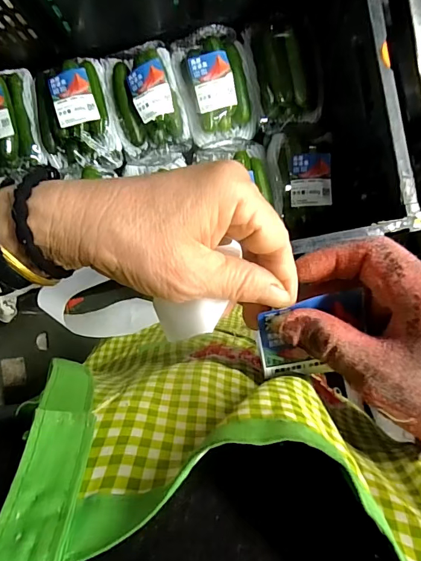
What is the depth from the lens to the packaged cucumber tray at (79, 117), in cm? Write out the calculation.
Opposite edges: (64, 62), (93, 177)
True span parallel to the image plane ≈ 18.2 cm
Span in pixels = √((93 - 64)² + (177 - 62)²) = 119 px
Focal length ≈ 400 px
Distance = focal length · true span / span in pixels = 400 · 18.2 / 119 = 61.2 cm
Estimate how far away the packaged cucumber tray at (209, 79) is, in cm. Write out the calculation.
Opposite edges: (204, 26), (238, 144)
True span parallel to the image plane ≈ 19.0 cm
Span in pixels = √((238 - 204)² + (144 - 26)²) = 123 px
Distance = focal length · true span / span in pixels = 400 · 19.0 / 123 = 61.8 cm
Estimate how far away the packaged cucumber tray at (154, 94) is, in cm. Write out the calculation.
Opposite edges: (133, 48), (160, 157)
True span parallel to the image plane ≈ 17.2 cm
Span in pixels = √((160 - 133)² + (157 - 48)²) = 112 px
Distance = focal length · true span / span in pixels = 400 · 17.2 / 112 = 61.4 cm
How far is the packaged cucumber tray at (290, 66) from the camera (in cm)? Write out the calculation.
Opposite edges: (280, 17), (299, 122)
True span parallel to the image plane ≈ 16.5 cm
Span in pixels = √((299 - 280)² + (122 - 17)²) = 107 px
Distance = focal length · true span / span in pixels = 400 · 16.5 / 107 = 61.7 cm
